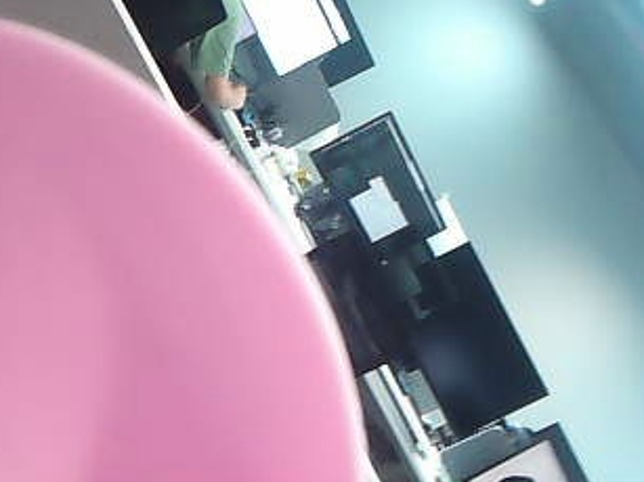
Q1. Report the depth value at the point at column 540, row 26.
(A) 10.58 meters
(B) 22.13 meters
(C) 5.06 meters
(D) 46.31 meters
A1. (C)

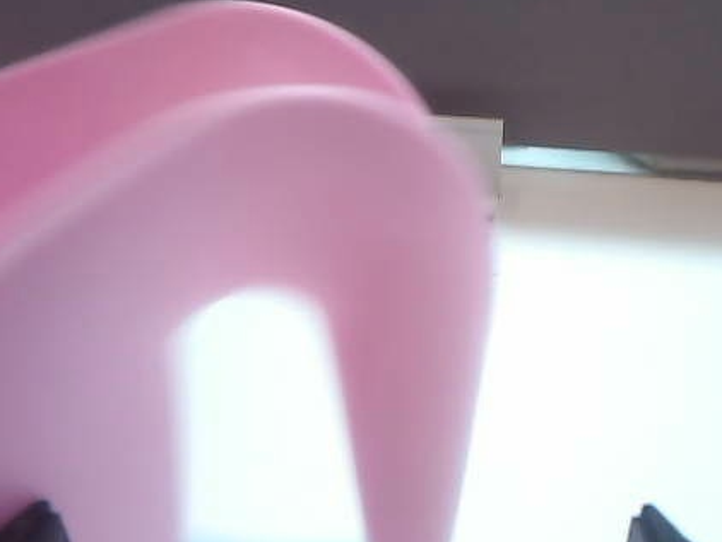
Q2. Report the depth value at the point at column 565, row 31.
(A) 1.07 meters
(B) 0.52 meters
A2. (B)

